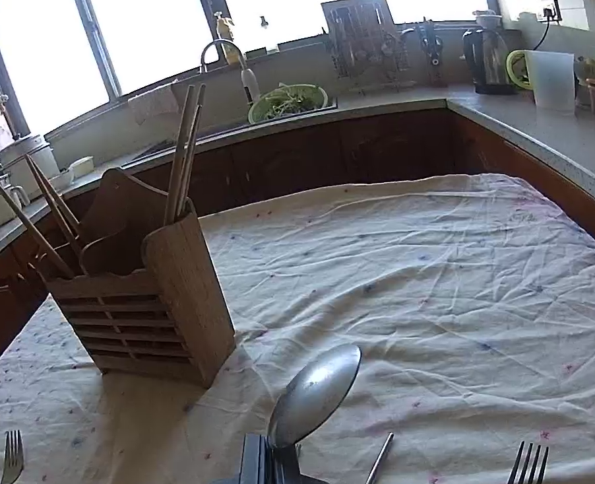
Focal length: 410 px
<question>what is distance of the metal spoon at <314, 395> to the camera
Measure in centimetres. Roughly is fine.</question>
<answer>10 centimetres</answer>
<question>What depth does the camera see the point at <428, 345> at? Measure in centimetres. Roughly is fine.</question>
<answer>31 centimetres</answer>
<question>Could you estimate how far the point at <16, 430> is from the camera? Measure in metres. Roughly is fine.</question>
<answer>0.31 metres</answer>
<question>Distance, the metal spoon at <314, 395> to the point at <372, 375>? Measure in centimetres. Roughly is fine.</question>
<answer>21 centimetres</answer>
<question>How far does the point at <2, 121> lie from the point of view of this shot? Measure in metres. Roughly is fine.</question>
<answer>1.90 metres</answer>
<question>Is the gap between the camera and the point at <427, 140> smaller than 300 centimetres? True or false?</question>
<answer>True</answer>
